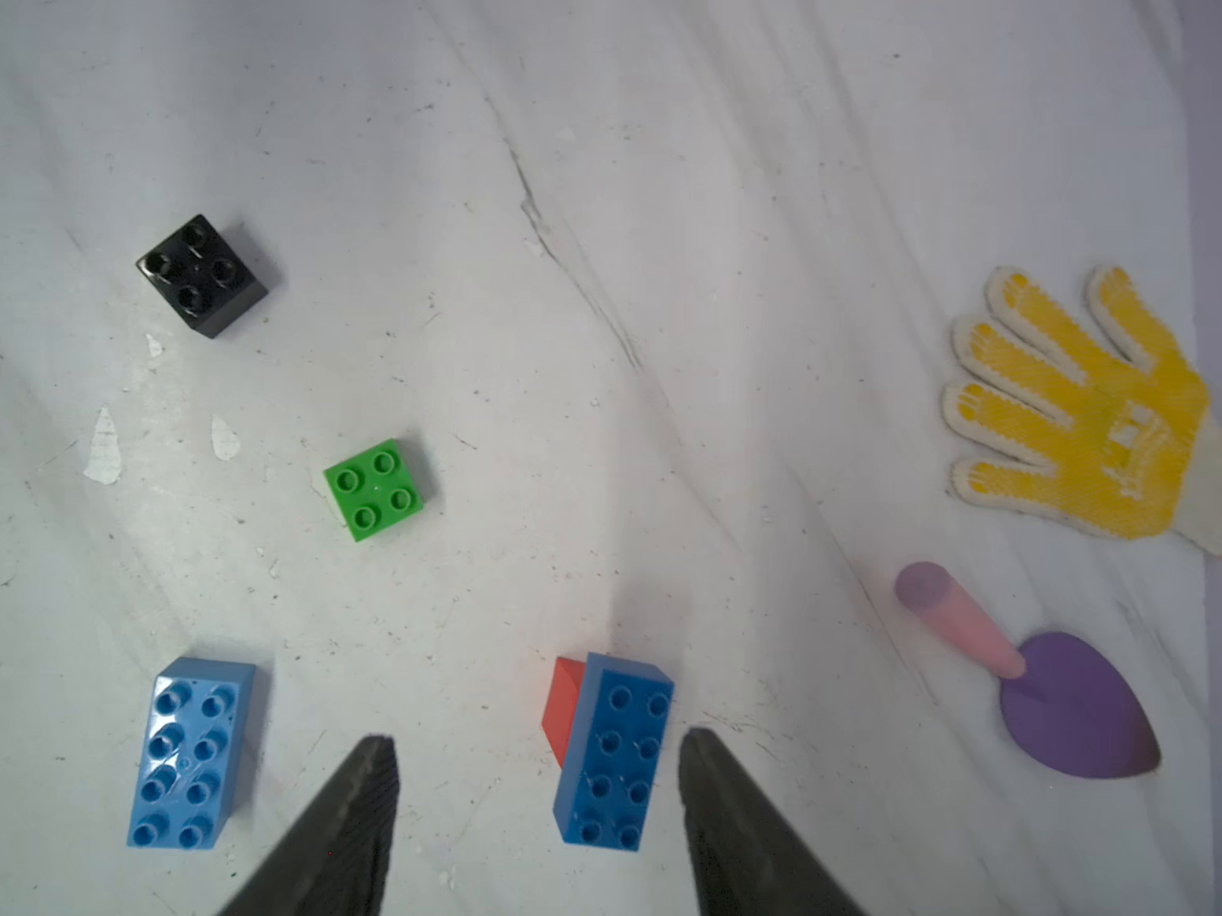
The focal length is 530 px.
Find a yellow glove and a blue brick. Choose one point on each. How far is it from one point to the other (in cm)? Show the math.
Yellow glove: pixel (1096, 416), depth ~ 31.7 cm
Blue brick: pixel (614, 750), depth ~ 20.4 cm
Offset in the image plane ~ 33.2 cm
Depth offset = 31.7 - 20.4 = 11.3 cm
Straight-line distance = sqrt(offset in the image plane**2 + depth offset**2) = sqrt(33.2**2 + 11.3**2) = 35.1 cm
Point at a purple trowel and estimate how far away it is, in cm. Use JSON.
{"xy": [1064, 694], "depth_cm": 31.2}
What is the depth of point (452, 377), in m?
0.251
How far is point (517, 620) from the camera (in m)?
0.258
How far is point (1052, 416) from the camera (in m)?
0.311
